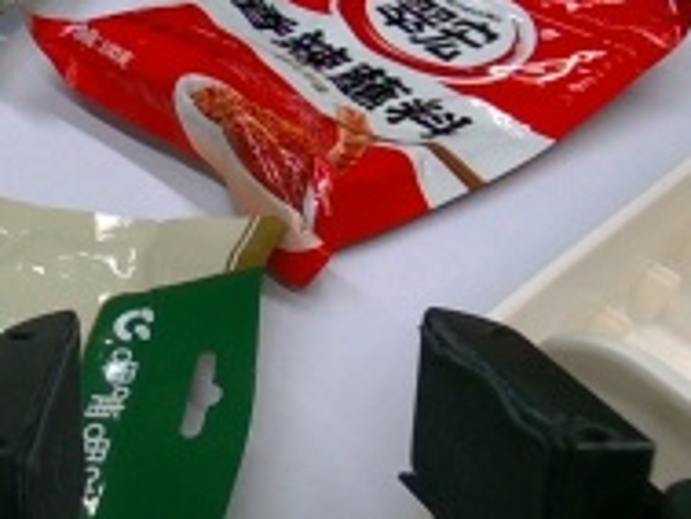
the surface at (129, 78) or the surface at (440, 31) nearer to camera surface at (129, 78)
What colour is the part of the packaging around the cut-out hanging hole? It is dark green.
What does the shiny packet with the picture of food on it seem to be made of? It seems to be made of thin, flexible plastic.
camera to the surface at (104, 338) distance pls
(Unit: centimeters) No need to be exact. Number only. 20
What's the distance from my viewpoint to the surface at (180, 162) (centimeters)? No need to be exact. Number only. 26
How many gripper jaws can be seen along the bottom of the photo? There are two gripper jaws.
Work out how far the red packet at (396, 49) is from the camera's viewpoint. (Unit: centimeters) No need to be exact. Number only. 32
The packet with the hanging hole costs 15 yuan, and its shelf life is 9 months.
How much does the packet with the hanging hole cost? 15 yuan
